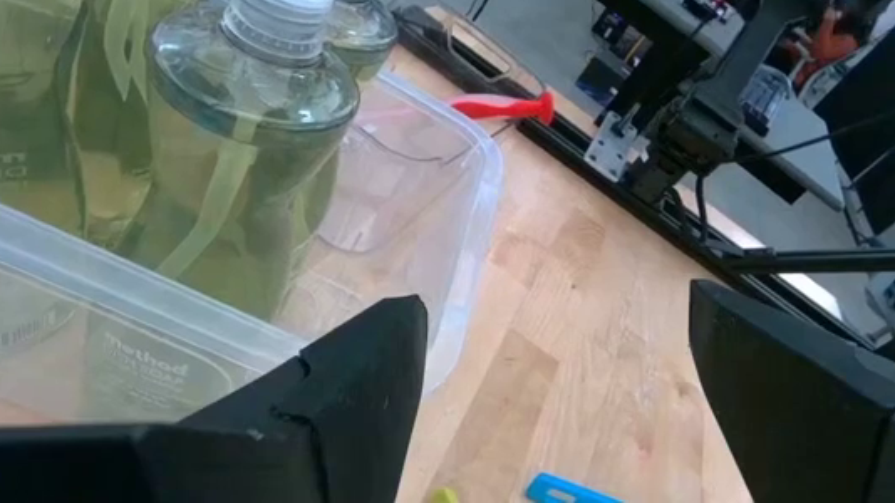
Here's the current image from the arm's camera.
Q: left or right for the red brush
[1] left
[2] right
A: 1
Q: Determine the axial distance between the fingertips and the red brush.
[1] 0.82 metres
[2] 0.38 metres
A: 2
